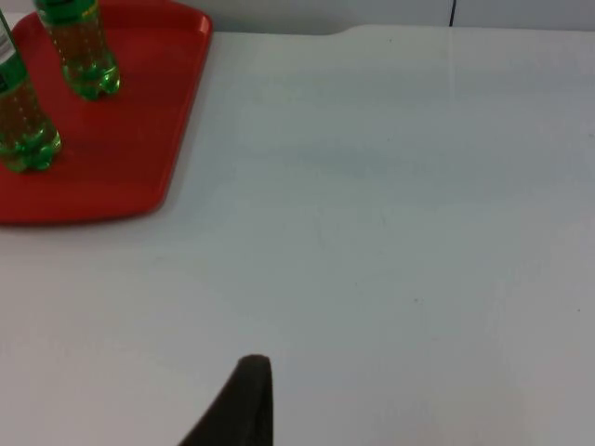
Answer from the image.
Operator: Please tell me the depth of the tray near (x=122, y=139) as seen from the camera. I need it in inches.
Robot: It's roughly 23.4 inches from the lens.
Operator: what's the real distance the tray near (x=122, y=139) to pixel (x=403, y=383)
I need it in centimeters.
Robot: About 37.8 centimeters, straight-line.
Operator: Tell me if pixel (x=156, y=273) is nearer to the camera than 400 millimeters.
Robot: No
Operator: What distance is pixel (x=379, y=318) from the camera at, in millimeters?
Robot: About 448 millimeters.
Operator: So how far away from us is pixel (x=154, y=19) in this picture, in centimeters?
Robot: It's about 72.8 centimeters away.
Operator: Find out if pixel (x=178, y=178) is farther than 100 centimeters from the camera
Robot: No
